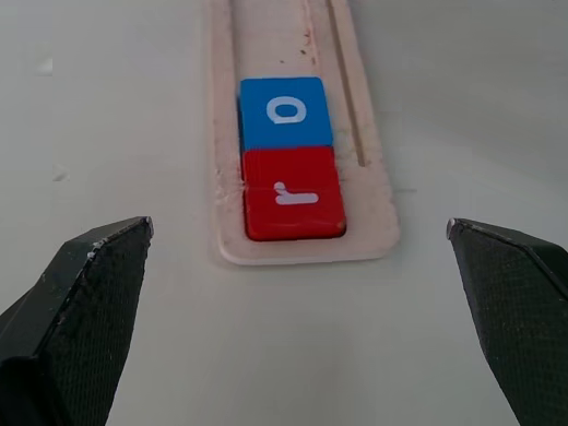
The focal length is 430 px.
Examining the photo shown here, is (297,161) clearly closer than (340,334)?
No

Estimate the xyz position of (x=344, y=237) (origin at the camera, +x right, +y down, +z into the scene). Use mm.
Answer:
(19, 8, 141)

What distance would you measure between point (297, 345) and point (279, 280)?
20 millimetres

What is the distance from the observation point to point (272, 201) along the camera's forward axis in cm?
14.1

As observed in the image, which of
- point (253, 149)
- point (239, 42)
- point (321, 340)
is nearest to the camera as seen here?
point (321, 340)

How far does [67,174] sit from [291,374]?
0.094m

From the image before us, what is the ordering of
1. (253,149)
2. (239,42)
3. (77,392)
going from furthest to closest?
1. (239,42)
2. (253,149)
3. (77,392)

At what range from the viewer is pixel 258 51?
0.555 ft

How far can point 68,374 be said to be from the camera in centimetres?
6.1

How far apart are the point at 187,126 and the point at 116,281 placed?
8.4 cm

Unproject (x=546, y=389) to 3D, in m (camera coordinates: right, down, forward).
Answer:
(0.043, 0.029, 0.072)

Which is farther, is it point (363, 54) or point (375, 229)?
point (363, 54)

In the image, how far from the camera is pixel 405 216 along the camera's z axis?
14.6cm

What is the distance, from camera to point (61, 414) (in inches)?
2.39

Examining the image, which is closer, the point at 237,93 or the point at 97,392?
the point at 97,392

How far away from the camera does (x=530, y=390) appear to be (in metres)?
0.077

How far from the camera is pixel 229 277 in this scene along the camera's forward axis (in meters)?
0.130

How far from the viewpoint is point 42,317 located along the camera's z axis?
6.0cm

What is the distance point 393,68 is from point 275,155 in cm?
6.7

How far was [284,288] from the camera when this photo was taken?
0.433 ft

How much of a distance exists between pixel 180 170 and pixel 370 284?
0.071 m

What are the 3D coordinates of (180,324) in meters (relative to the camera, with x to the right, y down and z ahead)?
(-0.029, 0.031, 0.119)

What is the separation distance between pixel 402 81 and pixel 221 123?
0.075m
